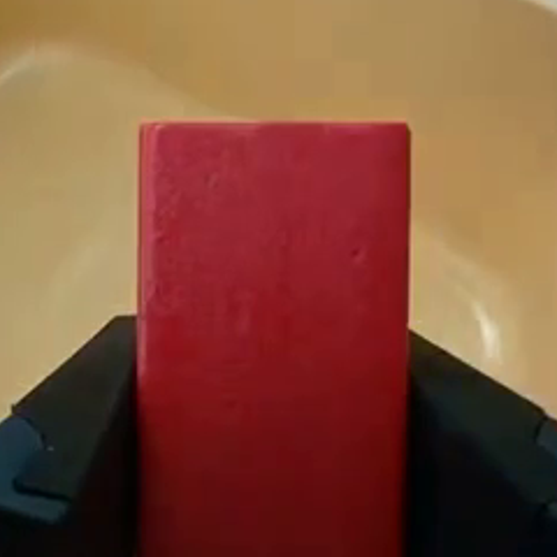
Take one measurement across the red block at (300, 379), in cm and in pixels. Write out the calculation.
True size ~ 3.0 cm
Edges: (135, 379), (407, 379)
Size in the image = 407 - 135 = 272 px
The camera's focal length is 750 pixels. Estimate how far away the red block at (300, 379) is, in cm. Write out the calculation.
Depth = focal length * true size / size in the image = 750 * 3.0 / 272 = 8.3 cm
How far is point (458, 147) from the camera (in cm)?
22.2
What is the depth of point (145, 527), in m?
0.08
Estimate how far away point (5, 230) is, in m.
0.29
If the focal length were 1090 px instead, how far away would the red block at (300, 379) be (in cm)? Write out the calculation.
Depth = focal length * true size / size in the image = 1090 * 3.0 / 272 = 12.0 cm
